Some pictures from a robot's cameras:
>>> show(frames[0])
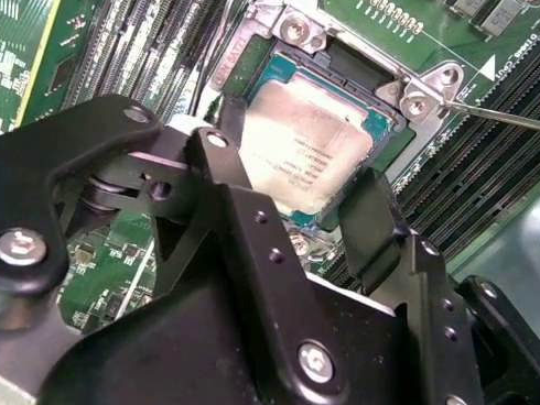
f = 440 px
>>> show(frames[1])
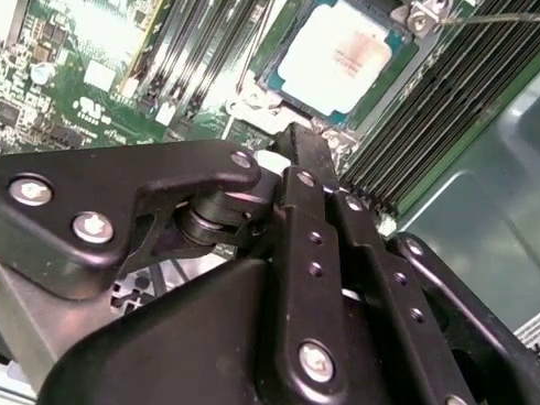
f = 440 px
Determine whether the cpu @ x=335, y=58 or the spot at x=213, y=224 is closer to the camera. Going with the spot at x=213, y=224.
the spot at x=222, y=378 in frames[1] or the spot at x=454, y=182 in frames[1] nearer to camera I'd say the spot at x=222, y=378 in frames[1].
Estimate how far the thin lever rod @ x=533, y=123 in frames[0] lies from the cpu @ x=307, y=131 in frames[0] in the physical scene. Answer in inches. 2.5 inches or so.
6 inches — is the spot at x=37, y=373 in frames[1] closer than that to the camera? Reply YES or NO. YES
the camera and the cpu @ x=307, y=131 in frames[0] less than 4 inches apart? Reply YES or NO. NO
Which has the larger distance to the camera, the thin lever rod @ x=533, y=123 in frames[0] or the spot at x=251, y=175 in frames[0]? The spot at x=251, y=175 in frames[0] is deeper.
